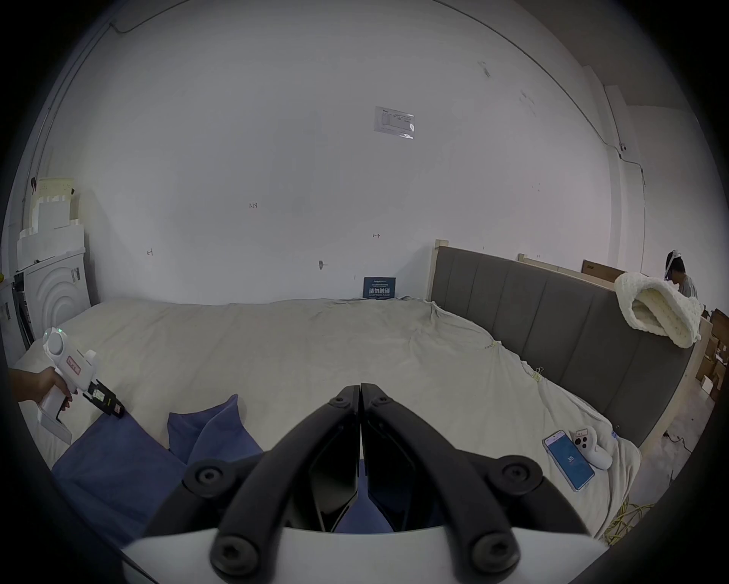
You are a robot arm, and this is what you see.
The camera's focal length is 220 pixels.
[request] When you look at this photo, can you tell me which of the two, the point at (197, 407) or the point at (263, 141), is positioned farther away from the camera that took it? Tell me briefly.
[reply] Probably the point at (263, 141).
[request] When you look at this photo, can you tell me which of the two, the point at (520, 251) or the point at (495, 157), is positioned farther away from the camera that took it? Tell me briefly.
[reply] Probably the point at (520, 251).
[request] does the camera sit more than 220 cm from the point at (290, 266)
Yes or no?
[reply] no
